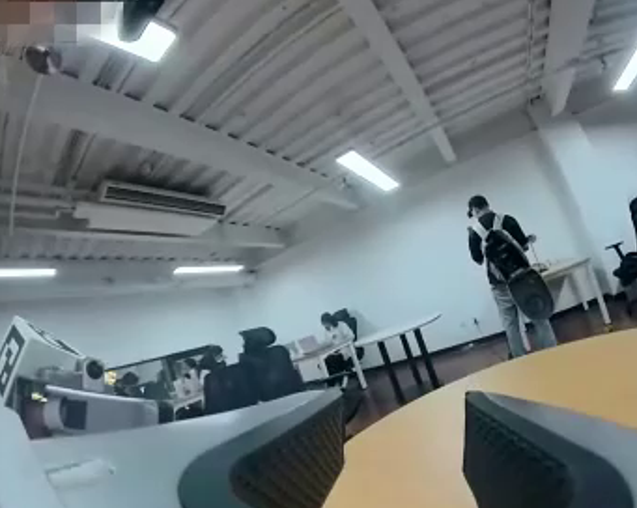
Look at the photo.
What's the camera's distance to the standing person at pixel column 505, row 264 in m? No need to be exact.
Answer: 1.9 meters.
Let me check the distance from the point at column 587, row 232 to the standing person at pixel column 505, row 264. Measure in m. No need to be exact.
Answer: 2.1 meters.
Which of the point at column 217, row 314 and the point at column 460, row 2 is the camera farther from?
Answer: The point at column 217, row 314.
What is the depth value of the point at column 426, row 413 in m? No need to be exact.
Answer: 0.6 meters.
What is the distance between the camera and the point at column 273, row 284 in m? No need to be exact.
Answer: 5.9 meters.
